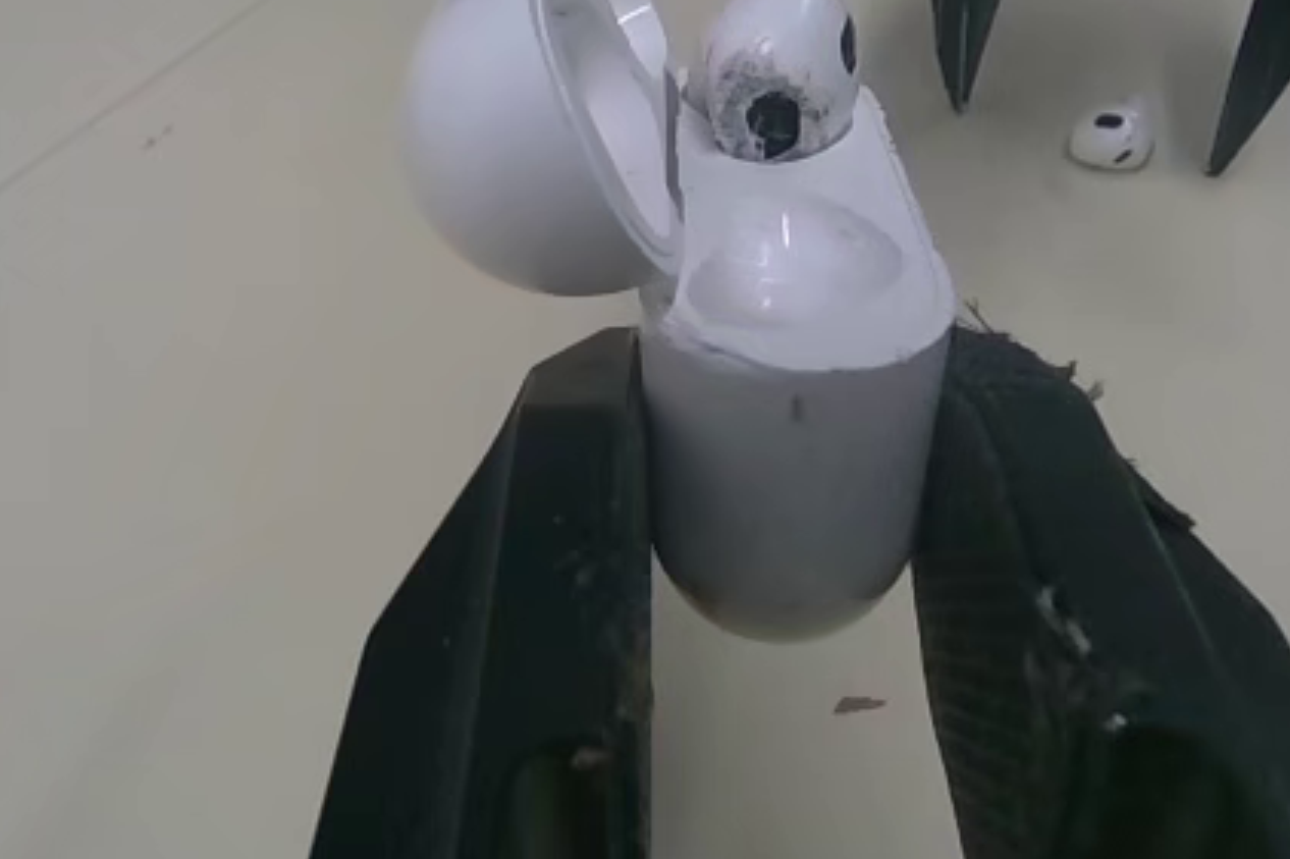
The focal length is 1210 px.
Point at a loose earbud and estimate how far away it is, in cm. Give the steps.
Position in the image: (1108, 136)
Edges: (1068, 139), (1150, 139)
Apparent span = 1150 − 1068 = 82 px
True span ≈ 1.8 cm
Distance = focal length × true span / apparent span = 1210 × 1.8 / 82 = 26.6 cm
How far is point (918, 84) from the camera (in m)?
0.300
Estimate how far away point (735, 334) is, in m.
0.073
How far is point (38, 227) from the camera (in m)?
0.273
